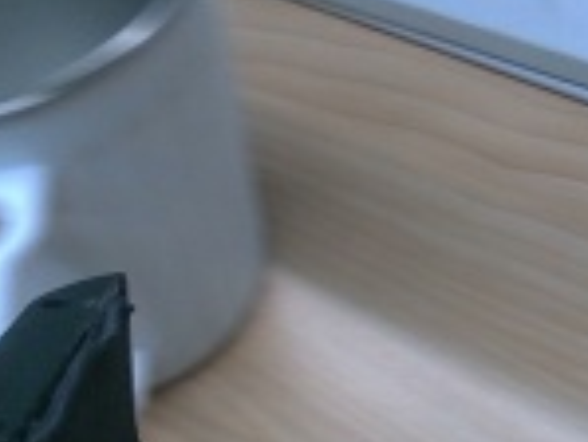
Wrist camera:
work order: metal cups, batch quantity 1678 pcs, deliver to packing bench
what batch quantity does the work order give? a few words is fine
1678 pcs
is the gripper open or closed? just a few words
can't tell, not enough of it shows
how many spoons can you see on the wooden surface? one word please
zero
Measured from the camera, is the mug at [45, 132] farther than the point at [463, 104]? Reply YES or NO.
NO
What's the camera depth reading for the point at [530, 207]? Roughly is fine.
approximately 24 centimetres
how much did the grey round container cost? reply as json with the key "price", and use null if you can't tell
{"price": null}
